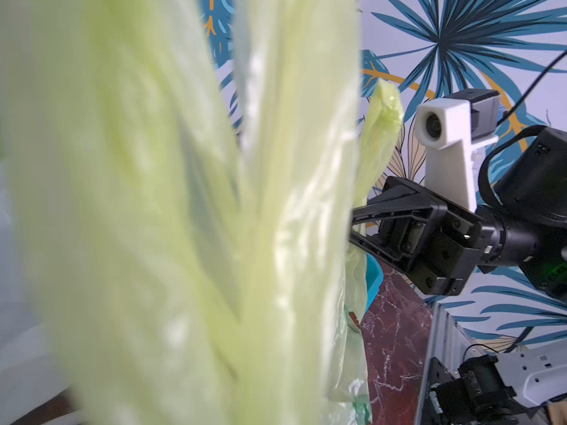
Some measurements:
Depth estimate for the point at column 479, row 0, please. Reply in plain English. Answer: The point at column 479, row 0 sits about 60 centimetres away.
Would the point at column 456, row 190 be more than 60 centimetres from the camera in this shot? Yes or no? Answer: No.
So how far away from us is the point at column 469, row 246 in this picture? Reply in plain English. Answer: Approximately 21 centimetres.
